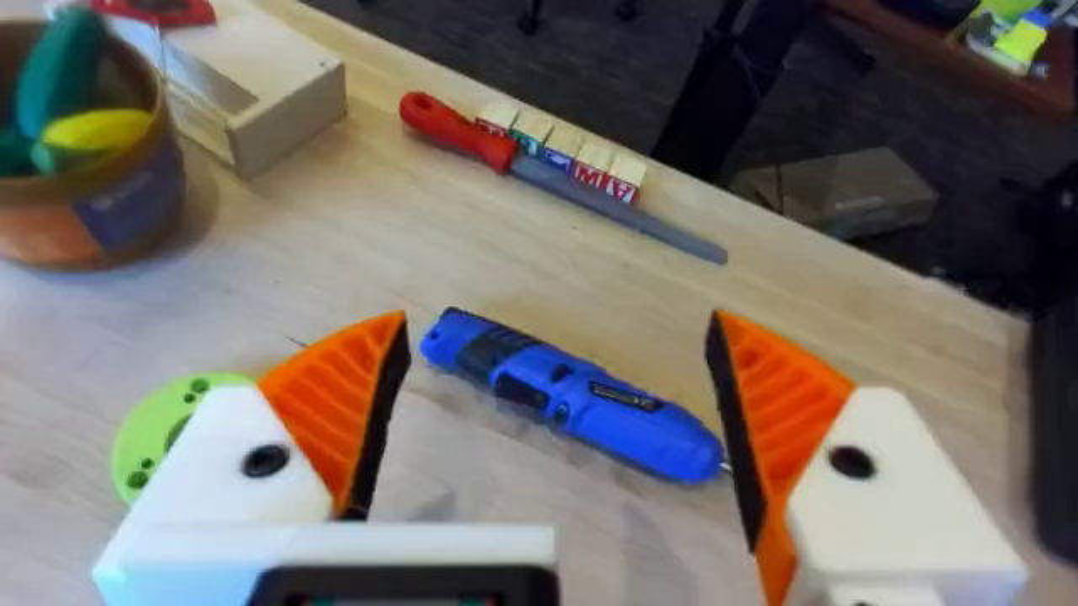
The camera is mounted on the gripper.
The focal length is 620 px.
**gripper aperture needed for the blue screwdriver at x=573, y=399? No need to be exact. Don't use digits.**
Five centimetres.

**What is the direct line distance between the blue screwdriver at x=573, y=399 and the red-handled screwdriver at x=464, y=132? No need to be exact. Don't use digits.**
Twenty-six centimetres.

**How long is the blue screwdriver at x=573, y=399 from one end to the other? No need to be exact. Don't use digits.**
Twenty centimetres.

